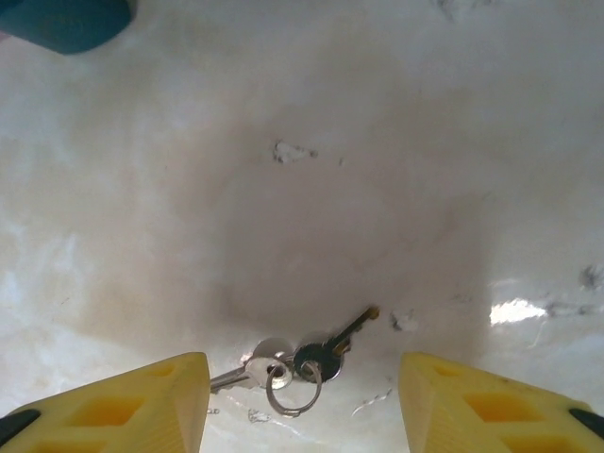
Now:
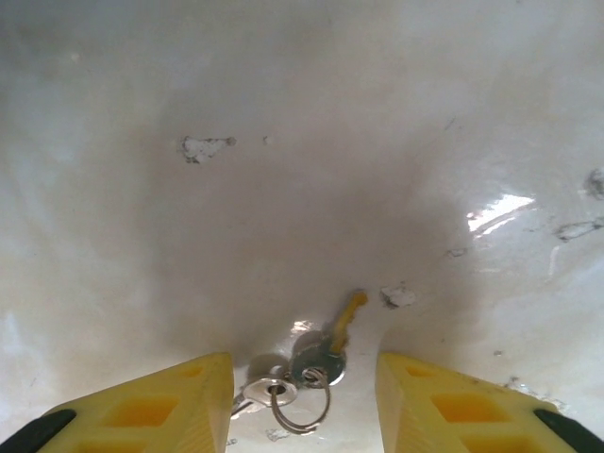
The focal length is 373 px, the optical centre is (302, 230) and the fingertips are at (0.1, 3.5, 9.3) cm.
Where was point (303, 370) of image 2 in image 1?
[303, 361]
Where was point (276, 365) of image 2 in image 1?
[280, 351]
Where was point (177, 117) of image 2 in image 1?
[280, 123]
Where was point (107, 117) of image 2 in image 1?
[225, 107]
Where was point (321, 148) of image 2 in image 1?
[382, 182]
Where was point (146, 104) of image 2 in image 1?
[261, 107]
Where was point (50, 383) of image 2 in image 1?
[79, 307]
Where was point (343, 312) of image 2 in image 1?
[354, 321]
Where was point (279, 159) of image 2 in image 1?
[346, 180]
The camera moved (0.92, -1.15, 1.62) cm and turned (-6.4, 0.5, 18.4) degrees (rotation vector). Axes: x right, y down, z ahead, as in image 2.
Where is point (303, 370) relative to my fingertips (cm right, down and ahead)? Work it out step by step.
Match in image 1: (303, 361)
Lens distortion: small
Corrected for the turn = (303, 361) rotated by (6.4, -0.5, -18.4) degrees = (333, 310)
Parallax in y = 310 - 370 = -60 px
Pixels from centre = 310 - 230 = 80 px
Depth = (focal length * move down - pixels from centre * move ahead) / parallax = (373 * (-1.15) - 80 * 1.62) / (-60) = (-428.95 - 129.6) / (-60) = -558.55 / (-60) = 9.3 cm
Right of the camera = (x - centre x) * depth / focal length = (303 - 302) * 9.3 / 373 = 0.0 cm
Down from the camera = (y - centre y) * depth / focal length = (370 - 230) * 9.3 / 373 = 3.5 cm
Offset = (right, down, depth) - fingertips = (0.0, 3.5, 9.3) - (0.1, 3.5, 9.3) = (-0.1, 0.0, 0.0) cm
Would the fingertips close on that exact spot? yes
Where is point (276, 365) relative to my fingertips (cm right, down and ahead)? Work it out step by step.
Match in image 1: (280, 351)
Lens distortion: small
Corrected for the turn = (280, 351) rotated by (6.4, -0.5, -18.4) degrees = (309, 308)
Parallax in y = 308 - 365 = -57 px
Pixels from centre = 308 - 230 = 78 px
Depth = (focal length * move down - pixels from centre * move ahead) / parallax = (373 * (-1.15) - 78 * 1.62) / (-57) = (-428.95 - 126.36) / (-57) = -555.31 / (-57) = 9.7 cm
Right of the camera = (x - centre x) * depth / focal length = (276 - 302) * 9.7 / 373 = -0.7 cm
Down from the camera = (y - centre y) * depth / focal length = (365 - 230) * 9.7 / 373 = 3.5 cm
Offset = (right, down, depth) - fingertips = (-0.7, 3.5, 9.7) - (0.1, 3.5, 9.3) = (-0.8, 0.0, 0.4) cm
Would the fingertips close on that exact spot? yes
